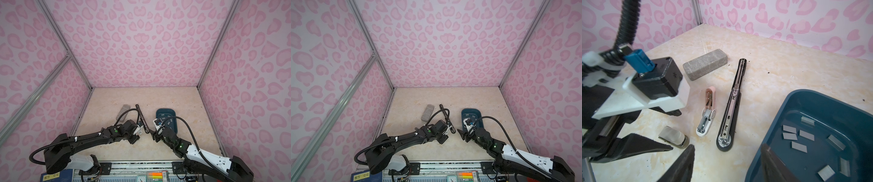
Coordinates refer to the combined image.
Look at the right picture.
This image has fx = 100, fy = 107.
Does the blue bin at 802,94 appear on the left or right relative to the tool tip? Right.
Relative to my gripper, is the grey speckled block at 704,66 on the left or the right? Left.
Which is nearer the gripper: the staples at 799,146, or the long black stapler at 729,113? The long black stapler.
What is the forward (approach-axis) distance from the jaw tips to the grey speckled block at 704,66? Roughly 29.1 cm.
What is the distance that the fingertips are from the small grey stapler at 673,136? Roughly 15.9 cm.
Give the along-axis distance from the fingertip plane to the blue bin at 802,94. Roughly 13.2 cm.
